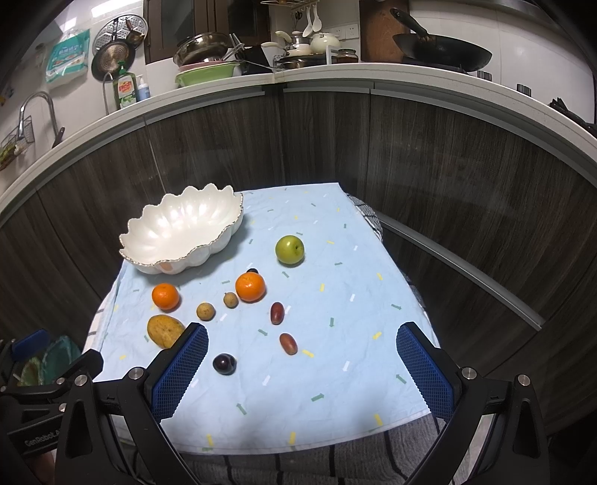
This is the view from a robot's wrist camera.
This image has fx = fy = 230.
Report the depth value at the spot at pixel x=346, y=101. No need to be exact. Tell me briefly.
Maybe 19 inches.
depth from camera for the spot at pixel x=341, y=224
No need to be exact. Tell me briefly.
I'd say 18 inches.
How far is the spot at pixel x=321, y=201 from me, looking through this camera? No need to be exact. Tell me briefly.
Roughly 21 inches from the viewpoint.
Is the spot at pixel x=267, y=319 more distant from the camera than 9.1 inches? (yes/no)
Yes
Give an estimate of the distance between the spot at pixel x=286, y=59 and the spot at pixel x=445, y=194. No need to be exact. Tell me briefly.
Around 45 inches, point to point.
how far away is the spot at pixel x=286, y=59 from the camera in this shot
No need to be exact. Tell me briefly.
36 inches or so.
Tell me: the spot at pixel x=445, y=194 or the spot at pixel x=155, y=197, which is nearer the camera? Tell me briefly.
The spot at pixel x=445, y=194 is closest.
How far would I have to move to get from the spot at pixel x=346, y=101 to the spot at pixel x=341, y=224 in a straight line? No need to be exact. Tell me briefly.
It's about 13 inches.
